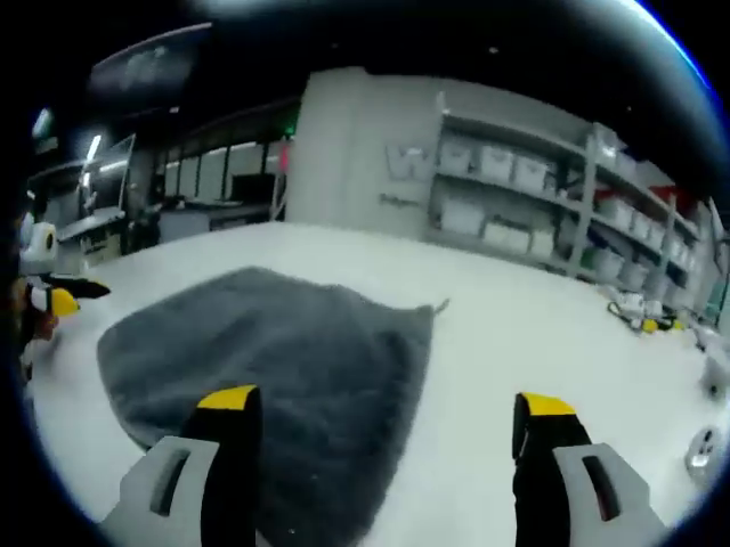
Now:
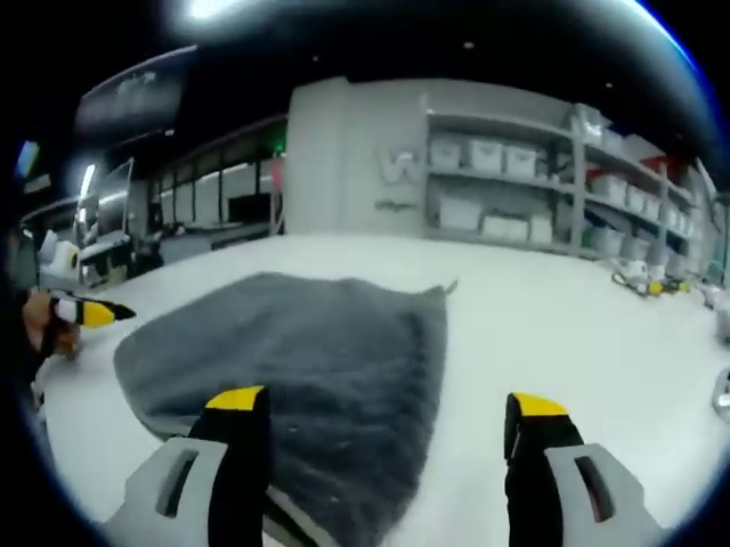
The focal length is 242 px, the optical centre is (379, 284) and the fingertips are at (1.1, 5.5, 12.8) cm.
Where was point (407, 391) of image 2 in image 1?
[376, 426]
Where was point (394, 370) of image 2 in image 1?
[365, 401]
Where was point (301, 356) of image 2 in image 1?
[277, 373]
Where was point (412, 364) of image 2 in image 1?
[385, 394]
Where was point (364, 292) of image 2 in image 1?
[349, 303]
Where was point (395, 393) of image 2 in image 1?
[363, 427]
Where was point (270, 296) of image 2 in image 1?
[257, 298]
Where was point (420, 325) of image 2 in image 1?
[401, 348]
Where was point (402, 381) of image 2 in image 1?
[371, 413]
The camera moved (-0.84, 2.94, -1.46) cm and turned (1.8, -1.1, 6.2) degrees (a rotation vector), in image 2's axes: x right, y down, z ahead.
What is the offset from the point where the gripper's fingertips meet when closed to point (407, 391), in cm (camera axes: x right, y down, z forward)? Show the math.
Match in image 1: (376, 426)
Lens distortion: too large to triangulate
Estimated depth ≈ 16.3 cm
Right of the camera ≈ 2.0 cm
Down from the camera ≈ 7.8 cm
From the fingertips = (right, down, depth) - fingertips = (2.0, 7.8, 16.3) - (1.1, 5.5, 12.8) = (0.9, 2.3, 3.5) cm
If I closed now, would that point be between the fingertips? no
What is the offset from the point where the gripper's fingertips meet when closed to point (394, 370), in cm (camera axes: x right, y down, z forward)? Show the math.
Match in image 1: (365, 401)
Lens distortion: too large to triangulate
Estimated depth ≈ 18.4 cm
Right of the camera ≈ 1.1 cm
Down from the camera ≈ 6.9 cm
From the fingertips = (right, down, depth) - fingertips = (1.1, 6.9, 18.4) - (1.1, 5.5, 12.8) = (0.0, 1.4, 5.6) cm
If I closed now, would that point be between the fingertips? no
